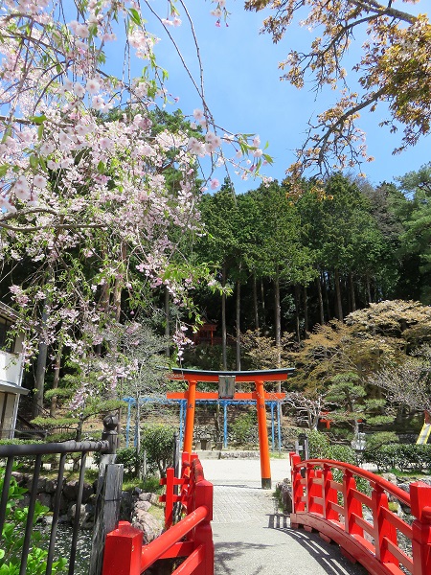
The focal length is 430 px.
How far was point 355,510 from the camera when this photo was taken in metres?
4.11

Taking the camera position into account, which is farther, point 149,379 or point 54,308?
point 149,379

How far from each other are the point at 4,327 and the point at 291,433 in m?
13.3

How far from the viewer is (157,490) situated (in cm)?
1020

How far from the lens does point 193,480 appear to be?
4242 millimetres

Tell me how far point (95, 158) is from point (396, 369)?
51.9 feet

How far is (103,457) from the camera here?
1.76m

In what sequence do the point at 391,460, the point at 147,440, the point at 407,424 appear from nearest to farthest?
the point at 147,440, the point at 391,460, the point at 407,424

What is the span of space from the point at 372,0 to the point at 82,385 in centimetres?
817

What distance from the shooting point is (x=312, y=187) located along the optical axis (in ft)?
20.1

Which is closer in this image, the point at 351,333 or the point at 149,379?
the point at 149,379

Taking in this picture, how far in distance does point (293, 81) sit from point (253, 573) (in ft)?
18.5

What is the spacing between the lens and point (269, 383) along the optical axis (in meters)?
24.0

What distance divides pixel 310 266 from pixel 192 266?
22111 millimetres

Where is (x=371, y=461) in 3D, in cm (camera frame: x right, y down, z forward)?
(463, 517, 1287)

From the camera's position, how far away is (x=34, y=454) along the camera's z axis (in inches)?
51.6

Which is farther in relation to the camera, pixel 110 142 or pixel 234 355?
pixel 234 355

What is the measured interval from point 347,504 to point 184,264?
2.78 metres

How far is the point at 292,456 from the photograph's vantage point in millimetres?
7281

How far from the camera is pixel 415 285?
2670cm

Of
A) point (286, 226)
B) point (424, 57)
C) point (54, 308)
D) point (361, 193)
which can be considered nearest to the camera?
point (424, 57)

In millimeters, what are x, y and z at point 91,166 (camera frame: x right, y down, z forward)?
(-1282, -1252, 4473)

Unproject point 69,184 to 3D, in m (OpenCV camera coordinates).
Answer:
(-1.59, -1.12, 4.70)
